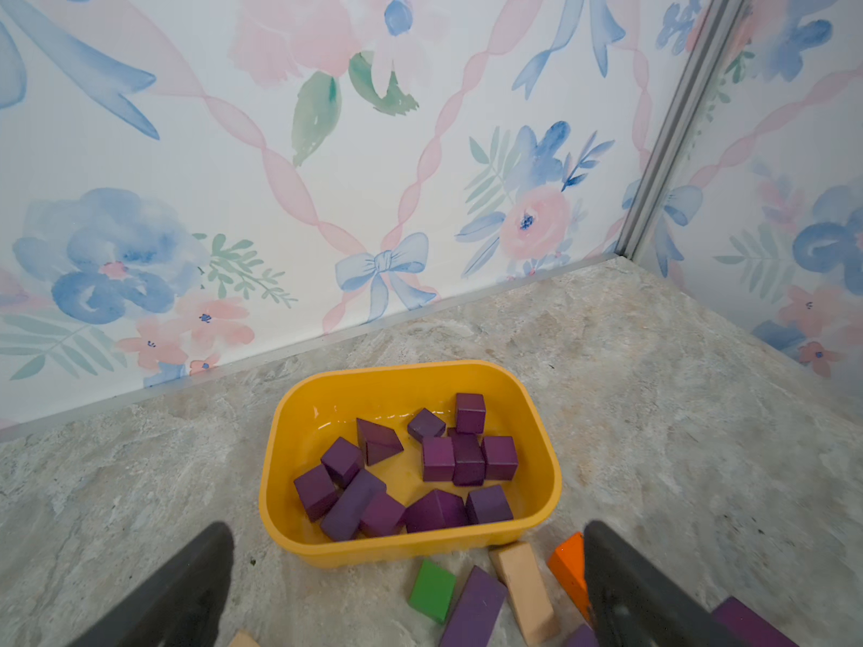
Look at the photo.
The dozen purple bricks at 467,460: left or right of the hand?
=> right
Is the fingertip distance to the storage bin at 403,371 shorter than 20 centimetres? Return a boolean.
=> False
How far does the hand need to go straight ahead to be even with the dozen purple bricks at 467,460 in cm? Number only.
=> 19.1
